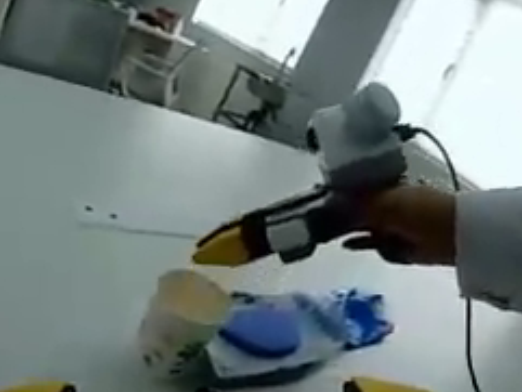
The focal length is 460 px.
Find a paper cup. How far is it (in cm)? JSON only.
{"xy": [183, 289], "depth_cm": 37.6}
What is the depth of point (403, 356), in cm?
57.8
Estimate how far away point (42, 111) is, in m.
0.803
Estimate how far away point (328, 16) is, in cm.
326.1
